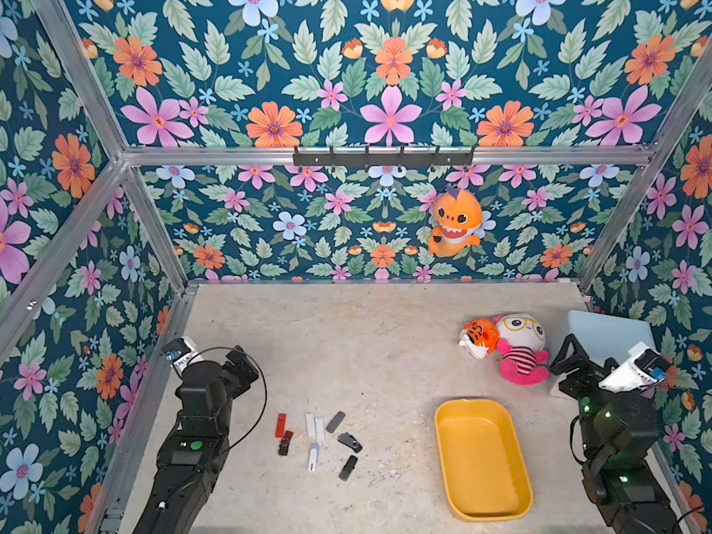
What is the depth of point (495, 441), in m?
0.921
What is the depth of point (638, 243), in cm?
104.1
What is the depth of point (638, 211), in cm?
103.6
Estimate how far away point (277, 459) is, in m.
0.903
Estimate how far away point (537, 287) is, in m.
1.231
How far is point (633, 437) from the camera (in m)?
0.543
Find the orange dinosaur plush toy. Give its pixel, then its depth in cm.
(458, 217), 98.3 cm
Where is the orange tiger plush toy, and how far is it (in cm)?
(478, 337), 102.7 cm
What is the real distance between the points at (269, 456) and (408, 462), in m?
0.298
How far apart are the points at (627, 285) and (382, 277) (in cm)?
64.6
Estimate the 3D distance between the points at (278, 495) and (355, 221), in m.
0.685
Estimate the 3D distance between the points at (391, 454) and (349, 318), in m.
0.391
